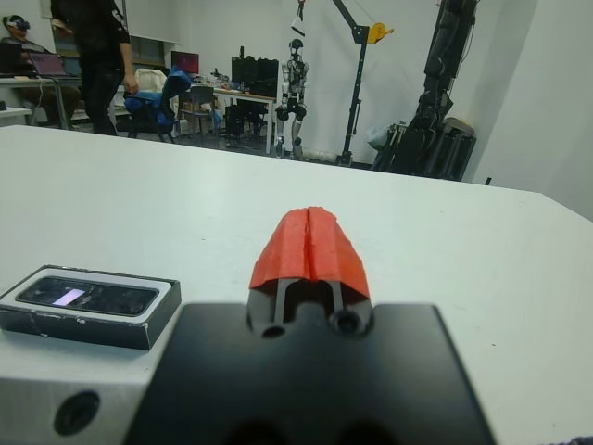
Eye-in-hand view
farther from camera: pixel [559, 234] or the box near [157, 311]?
Probably pixel [559, 234].
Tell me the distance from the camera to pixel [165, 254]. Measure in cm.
Roughly 27.7cm.
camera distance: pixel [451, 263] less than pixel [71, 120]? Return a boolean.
True
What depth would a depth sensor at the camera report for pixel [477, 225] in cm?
About 46.1cm from the camera.
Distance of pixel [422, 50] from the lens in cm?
Depth: 264.8cm.
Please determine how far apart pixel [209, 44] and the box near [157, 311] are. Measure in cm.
About 408.6cm apart.
